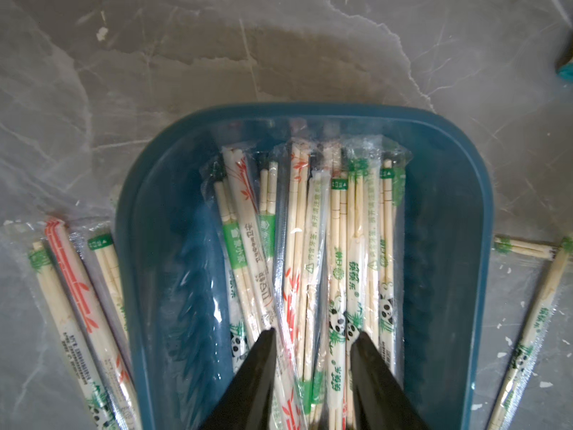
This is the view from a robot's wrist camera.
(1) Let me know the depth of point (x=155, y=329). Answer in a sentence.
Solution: Along the camera's viewing axis, point (x=155, y=329) is 11.1 centimetres out.
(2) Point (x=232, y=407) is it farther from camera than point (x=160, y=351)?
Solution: No
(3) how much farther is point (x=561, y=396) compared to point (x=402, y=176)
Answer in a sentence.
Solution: The offset in depth of point (x=561, y=396) relative to point (x=402, y=176) is 8.2 centimetres.
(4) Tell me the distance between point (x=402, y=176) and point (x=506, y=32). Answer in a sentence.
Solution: distance from point (x=402, y=176) to point (x=506, y=32) is roughly 13.1 centimetres
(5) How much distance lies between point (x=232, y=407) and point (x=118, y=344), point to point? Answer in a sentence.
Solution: Taking depth into account, point (x=232, y=407) and point (x=118, y=344) are 15.3 centimetres apart.
